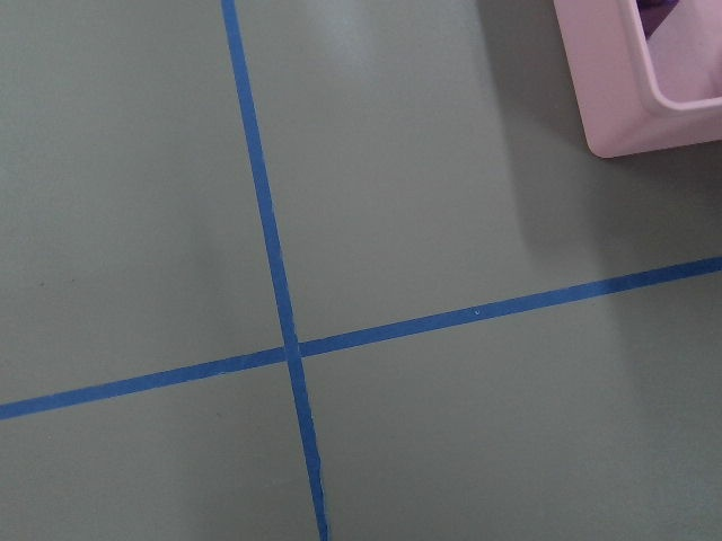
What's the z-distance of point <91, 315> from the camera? 37 centimeters
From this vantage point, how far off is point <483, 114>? 38 centimeters
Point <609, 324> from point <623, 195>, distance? 9 centimeters
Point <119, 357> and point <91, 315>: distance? 4 centimeters
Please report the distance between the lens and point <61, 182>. 38 centimeters
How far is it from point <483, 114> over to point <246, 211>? 18 centimeters
